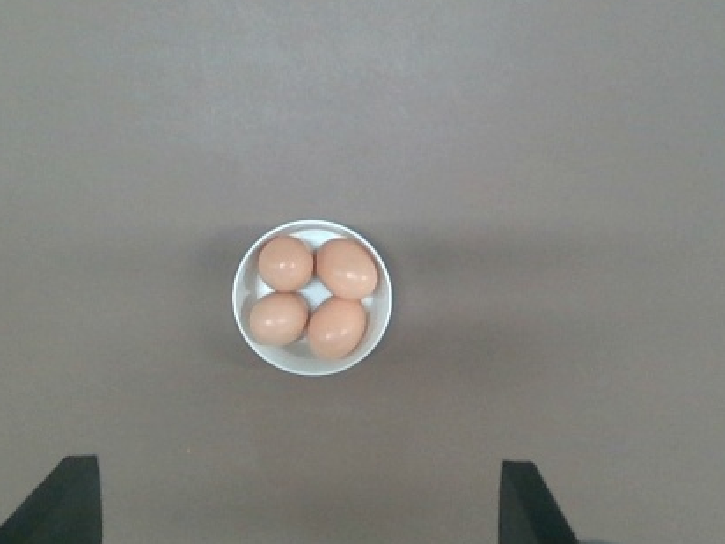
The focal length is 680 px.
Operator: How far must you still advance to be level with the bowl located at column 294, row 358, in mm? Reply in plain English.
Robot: The along-axis distance from the fingertips to the bowl works out to 351mm.
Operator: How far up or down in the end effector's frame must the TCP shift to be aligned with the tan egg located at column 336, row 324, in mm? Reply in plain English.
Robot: In the gripper's own frame, the vertical correction needed to align with the tan egg located at column 336, row 324 is 51mm down.
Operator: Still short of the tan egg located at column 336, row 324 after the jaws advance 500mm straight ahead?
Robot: no
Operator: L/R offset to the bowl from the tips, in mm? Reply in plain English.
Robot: The arm's lateral step to align the jaws with the bowl is 29mm left.
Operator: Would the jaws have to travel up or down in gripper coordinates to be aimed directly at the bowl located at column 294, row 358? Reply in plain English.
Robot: In gripper coordinates, pointing straight at the bowl located at column 294, row 358 requires the gripper to move down.
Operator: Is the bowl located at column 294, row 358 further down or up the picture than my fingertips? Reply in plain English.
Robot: The bowl located at column 294, row 358 is further up in the picture.
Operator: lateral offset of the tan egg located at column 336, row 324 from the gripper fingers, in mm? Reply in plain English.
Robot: With respect to the gripper tips, the lateral displacement of the tan egg located at column 336, row 324 is 4mm right.
